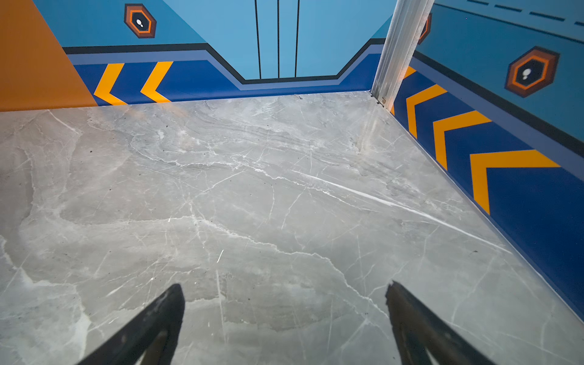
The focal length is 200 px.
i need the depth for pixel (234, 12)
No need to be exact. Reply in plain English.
34 cm or so.
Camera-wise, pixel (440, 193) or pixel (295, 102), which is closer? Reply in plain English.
The closer one is pixel (440, 193).
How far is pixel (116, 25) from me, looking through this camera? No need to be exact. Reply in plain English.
I'd estimate 33 cm.
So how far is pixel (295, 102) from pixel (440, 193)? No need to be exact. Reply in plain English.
approx 27 cm
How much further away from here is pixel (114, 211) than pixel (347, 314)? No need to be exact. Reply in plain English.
My estimate is 6 cm.
